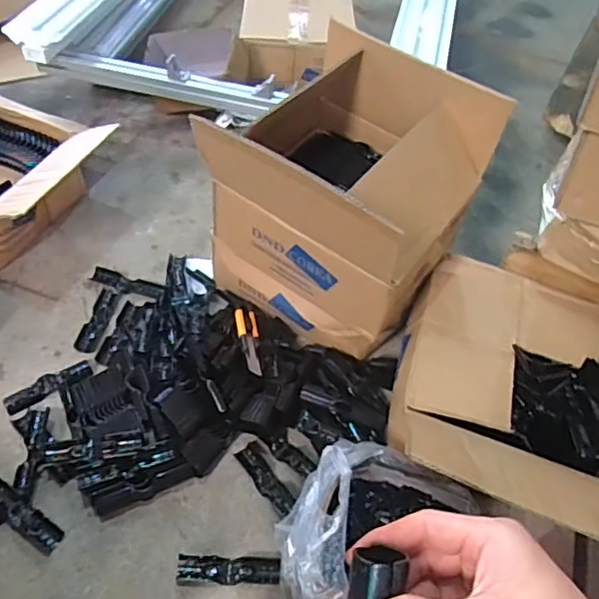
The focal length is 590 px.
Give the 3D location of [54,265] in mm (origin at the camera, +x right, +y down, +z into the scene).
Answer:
(-446, -63, 1080)

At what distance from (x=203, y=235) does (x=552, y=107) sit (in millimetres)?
809

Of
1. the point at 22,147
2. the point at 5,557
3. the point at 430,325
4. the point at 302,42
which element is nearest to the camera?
the point at 5,557

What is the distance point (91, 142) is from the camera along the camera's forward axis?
1.011 meters

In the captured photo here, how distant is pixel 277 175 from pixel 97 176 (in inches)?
26.48

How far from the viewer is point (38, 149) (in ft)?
3.812

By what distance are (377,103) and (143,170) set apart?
57.9cm

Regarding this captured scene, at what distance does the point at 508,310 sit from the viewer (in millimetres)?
912

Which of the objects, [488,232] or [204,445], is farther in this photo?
[488,232]

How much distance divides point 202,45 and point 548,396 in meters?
1.004

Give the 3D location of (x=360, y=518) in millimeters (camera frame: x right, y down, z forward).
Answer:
(77, 275, 744)

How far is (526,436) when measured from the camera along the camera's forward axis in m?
0.786

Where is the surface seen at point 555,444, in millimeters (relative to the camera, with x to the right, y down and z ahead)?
(338, 192, 784)

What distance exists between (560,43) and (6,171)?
147.1 cm

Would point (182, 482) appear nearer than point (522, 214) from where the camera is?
Yes

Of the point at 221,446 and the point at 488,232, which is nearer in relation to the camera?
the point at 221,446

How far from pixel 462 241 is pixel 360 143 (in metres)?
0.355

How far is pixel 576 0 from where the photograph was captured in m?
1.828

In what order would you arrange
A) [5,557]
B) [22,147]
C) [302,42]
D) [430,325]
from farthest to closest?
1. [302,42]
2. [22,147]
3. [430,325]
4. [5,557]

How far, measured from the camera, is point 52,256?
1094 millimetres

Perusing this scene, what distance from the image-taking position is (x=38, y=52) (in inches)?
47.59

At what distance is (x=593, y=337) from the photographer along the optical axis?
88.1 centimetres

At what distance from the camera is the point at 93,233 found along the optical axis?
3.734ft
